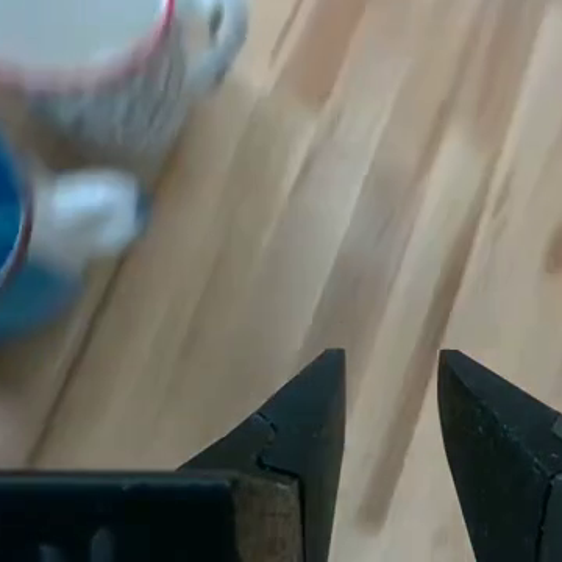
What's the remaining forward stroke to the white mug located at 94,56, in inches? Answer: 4.0 inches
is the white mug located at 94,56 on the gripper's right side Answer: nope
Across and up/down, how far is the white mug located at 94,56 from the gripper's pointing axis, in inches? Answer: left 4.1 inches, then up 2.8 inches
